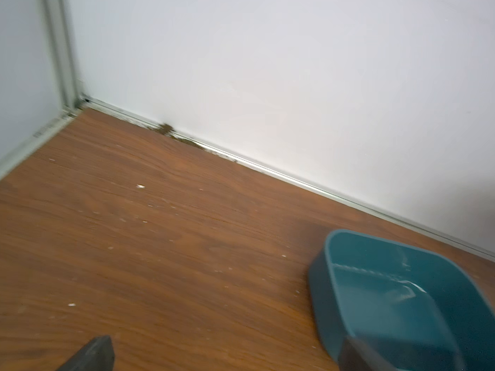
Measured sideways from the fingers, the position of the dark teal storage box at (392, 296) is 26.5 cm right.
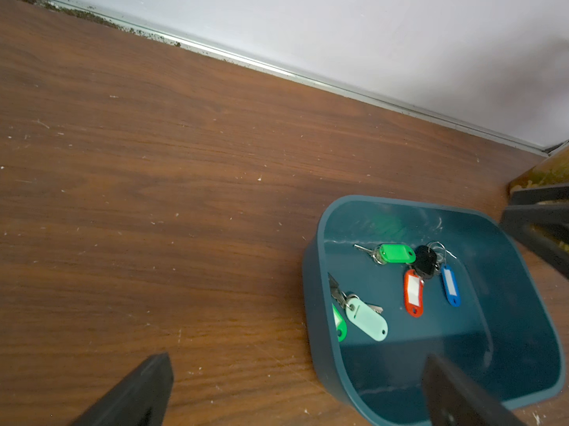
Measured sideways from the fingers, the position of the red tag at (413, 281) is 13.5 cm right.
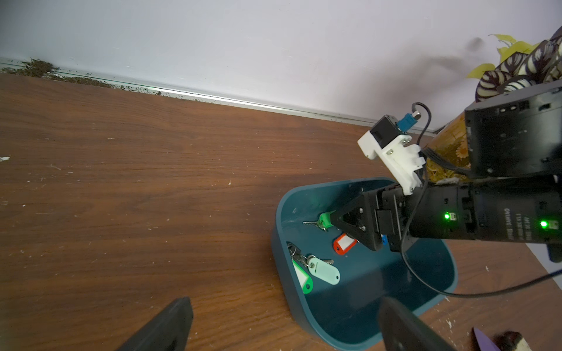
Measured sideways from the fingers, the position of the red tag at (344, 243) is 9.5 cm right.
